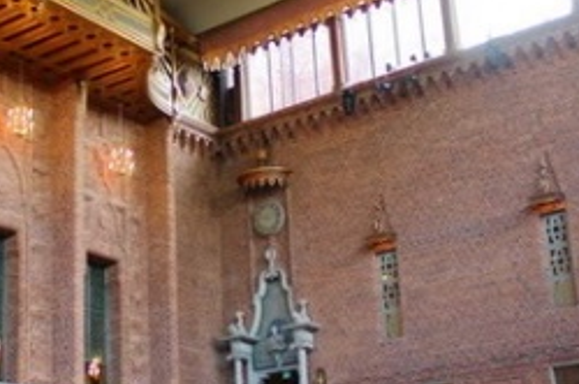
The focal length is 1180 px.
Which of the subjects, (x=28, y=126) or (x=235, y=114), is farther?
(x=235, y=114)

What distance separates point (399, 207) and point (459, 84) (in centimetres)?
321

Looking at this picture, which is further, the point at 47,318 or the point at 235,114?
the point at 235,114

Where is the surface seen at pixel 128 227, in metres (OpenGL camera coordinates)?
(-3.89, -0.87, -28.32)

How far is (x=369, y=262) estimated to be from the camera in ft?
95.0

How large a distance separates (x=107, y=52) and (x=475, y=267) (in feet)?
31.7

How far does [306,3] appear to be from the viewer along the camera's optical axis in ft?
101

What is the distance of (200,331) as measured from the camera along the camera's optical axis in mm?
29729

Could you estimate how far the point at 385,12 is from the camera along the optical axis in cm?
3036

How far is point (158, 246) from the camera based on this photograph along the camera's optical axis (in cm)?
2852

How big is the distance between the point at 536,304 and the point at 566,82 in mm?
4989

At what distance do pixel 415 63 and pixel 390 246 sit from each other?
4476mm

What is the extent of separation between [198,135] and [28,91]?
6.02 meters

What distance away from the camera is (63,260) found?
25.6 meters

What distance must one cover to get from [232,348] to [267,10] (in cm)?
890

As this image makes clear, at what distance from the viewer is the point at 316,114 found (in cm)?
3047

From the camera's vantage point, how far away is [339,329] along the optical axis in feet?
95.3

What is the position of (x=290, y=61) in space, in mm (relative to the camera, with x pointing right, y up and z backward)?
(7, 3470, -31674)

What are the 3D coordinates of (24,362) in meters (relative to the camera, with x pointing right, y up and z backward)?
(-5.55, -3.58, -24.25)

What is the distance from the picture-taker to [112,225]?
27850 millimetres
